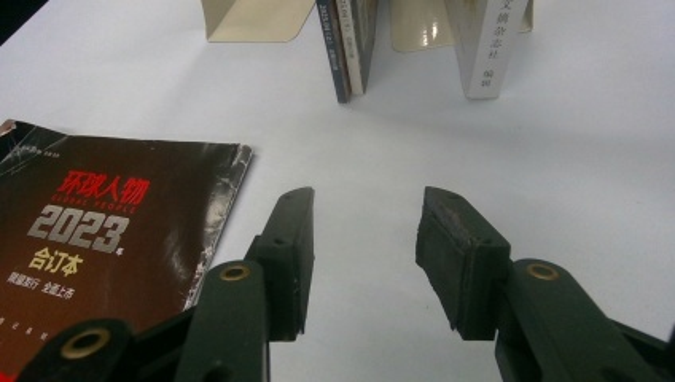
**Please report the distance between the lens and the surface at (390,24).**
247 millimeters

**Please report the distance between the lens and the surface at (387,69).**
226 millimeters

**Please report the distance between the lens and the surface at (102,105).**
287 millimeters

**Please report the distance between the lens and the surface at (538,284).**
65 millimeters

